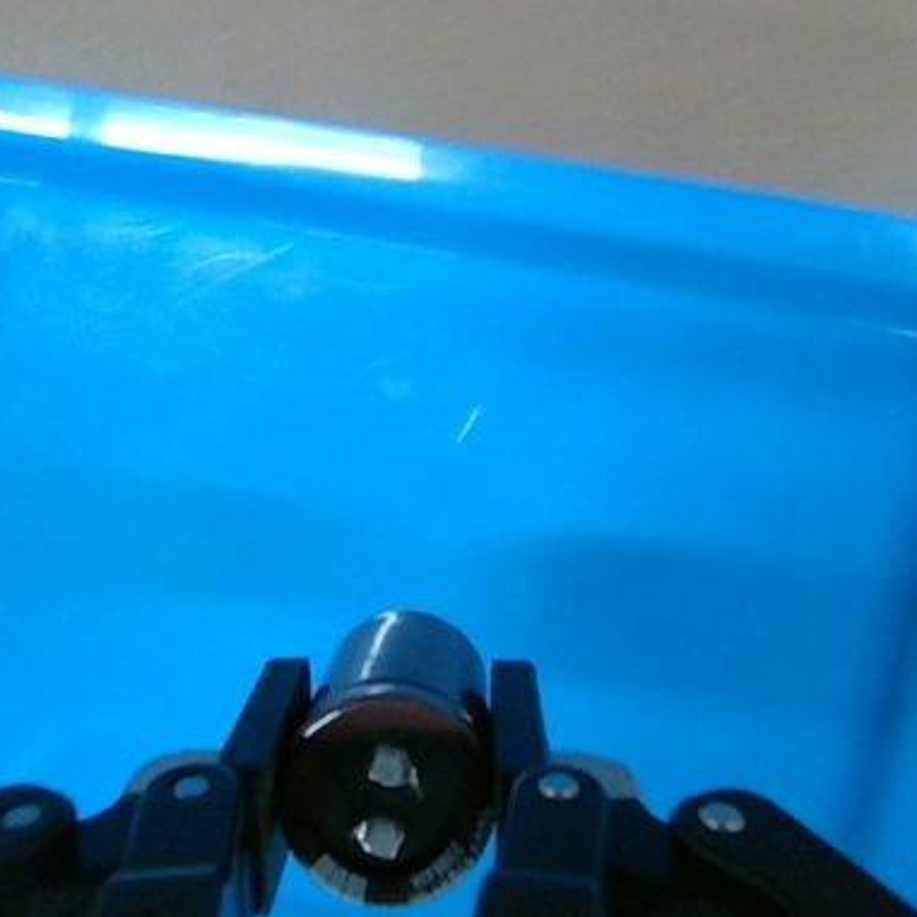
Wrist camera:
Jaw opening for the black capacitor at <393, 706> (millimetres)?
roughly 29 mm
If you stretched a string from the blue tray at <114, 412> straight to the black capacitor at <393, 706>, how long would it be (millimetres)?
I get 149 mm.
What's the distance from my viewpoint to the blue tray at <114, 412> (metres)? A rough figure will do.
Maybe 0.25 m.
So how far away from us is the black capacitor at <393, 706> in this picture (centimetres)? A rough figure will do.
Maybe 13 cm.
